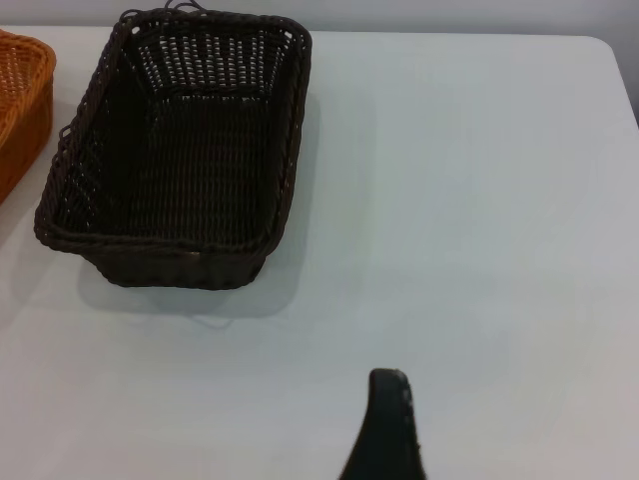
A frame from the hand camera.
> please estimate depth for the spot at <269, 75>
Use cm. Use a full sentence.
The distance between the camera and the spot at <269, 75> comes out to 64.7 cm.
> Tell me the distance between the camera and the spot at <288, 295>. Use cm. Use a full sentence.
From the viewpoint of this photo, the spot at <288, 295> is 53.6 cm away.
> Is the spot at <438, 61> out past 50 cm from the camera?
Yes.
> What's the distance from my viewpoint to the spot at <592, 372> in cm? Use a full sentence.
The spot at <592, 372> sits 49.4 cm from the camera.
